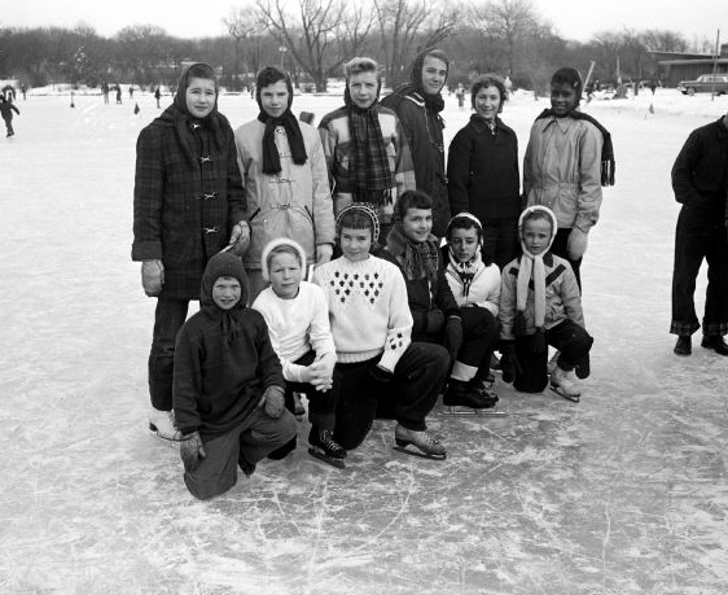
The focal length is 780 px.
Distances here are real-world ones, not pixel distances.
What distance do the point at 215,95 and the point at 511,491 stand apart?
2.11m

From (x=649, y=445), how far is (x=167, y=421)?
87.5 inches

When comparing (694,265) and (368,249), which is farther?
(694,265)

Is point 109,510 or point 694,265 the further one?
point 694,265

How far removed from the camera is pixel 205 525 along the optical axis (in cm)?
289

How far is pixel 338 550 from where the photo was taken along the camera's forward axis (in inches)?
107

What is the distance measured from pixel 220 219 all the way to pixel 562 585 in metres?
2.08

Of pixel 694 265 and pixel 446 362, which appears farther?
pixel 694 265

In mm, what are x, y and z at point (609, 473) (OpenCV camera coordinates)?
(1034, 742, 3309)

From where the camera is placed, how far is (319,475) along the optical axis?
10.9ft

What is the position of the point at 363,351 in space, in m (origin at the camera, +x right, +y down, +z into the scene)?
(0.00, 0.24, 3.52)

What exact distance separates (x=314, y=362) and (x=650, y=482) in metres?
1.48

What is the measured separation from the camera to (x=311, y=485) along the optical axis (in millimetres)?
3217

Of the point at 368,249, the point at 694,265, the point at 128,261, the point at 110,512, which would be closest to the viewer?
the point at 110,512

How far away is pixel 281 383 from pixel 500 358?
5.64 feet

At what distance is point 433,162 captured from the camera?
4.27 metres

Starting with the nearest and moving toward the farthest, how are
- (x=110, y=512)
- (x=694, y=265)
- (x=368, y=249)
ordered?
(x=110, y=512)
(x=368, y=249)
(x=694, y=265)

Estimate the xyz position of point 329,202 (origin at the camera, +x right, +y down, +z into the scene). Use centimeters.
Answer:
(-17, -46, 378)

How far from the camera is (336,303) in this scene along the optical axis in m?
3.51

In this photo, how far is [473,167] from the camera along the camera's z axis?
4354 millimetres

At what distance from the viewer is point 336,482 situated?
3.24 m

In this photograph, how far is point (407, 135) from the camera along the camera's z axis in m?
4.20

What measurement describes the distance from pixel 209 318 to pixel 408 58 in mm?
76489
